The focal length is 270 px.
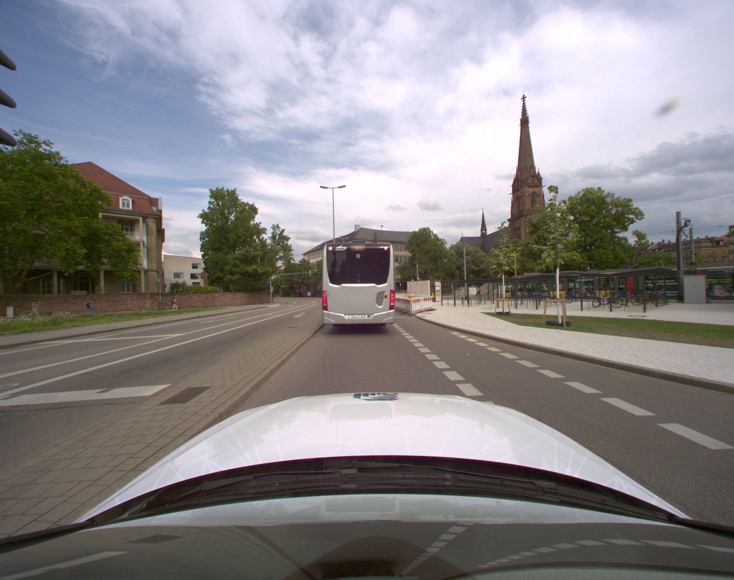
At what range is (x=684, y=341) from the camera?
25.0 ft

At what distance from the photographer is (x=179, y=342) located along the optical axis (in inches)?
388

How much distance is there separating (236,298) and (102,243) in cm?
1736

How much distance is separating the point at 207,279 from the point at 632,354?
81963mm

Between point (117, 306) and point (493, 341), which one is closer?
point (493, 341)

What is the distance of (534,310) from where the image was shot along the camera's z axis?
20.1m

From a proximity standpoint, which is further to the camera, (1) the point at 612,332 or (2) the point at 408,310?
(2) the point at 408,310

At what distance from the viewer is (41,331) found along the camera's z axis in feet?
47.9

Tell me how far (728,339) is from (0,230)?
47597 mm

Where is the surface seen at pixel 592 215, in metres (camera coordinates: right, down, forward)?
(42.13, -13.78, 52.49)

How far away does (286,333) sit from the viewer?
9.59m

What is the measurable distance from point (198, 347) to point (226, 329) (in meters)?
4.75

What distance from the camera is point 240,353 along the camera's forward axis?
6495 mm

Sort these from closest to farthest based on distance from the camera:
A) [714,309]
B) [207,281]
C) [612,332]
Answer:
[612,332], [714,309], [207,281]

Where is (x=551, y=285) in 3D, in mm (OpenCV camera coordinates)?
(20617, -313, 31524)

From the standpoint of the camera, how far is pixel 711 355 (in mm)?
5852

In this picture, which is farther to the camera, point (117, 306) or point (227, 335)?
point (117, 306)

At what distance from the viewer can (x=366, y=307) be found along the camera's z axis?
30.4 feet

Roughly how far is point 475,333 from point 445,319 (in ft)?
13.6

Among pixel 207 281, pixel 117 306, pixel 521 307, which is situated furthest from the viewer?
pixel 207 281

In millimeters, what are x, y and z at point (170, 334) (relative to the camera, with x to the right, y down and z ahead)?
(-9133, 2073, 12453)

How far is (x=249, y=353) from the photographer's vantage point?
256 inches

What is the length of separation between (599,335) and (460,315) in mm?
7754
